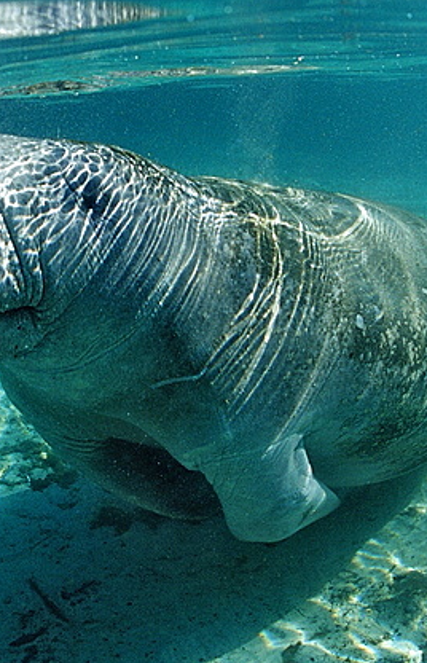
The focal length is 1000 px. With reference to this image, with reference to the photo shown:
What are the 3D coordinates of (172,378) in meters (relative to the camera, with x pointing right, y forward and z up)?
(-0.16, 3.92, -0.18)

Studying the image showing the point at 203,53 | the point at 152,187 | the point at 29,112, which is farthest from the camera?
the point at 29,112

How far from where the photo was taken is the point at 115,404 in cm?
397

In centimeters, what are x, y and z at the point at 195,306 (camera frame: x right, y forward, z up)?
(-7, 391, 10)

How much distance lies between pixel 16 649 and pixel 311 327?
2.04m

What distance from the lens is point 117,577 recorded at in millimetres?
5254

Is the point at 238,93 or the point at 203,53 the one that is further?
the point at 238,93

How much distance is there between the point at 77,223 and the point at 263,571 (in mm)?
2489

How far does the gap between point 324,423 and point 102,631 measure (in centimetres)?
147

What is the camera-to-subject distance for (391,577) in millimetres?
5303

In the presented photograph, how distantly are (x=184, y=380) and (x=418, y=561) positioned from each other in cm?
213

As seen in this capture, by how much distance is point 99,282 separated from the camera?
3564mm

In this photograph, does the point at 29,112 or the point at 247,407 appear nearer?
the point at 247,407

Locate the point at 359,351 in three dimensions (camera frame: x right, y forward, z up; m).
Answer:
(0.63, 4.49, -0.08)

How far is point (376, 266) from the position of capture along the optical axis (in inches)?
186

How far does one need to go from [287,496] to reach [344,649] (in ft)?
3.07

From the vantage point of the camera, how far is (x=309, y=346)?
429 centimetres

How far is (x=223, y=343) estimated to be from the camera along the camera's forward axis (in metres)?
4.00

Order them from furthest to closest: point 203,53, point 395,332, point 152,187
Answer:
point 203,53
point 395,332
point 152,187

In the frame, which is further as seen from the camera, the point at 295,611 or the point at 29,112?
the point at 29,112

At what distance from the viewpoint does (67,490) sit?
6.19m

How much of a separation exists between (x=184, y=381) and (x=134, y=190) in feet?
2.51

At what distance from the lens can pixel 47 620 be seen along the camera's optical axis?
16.3ft
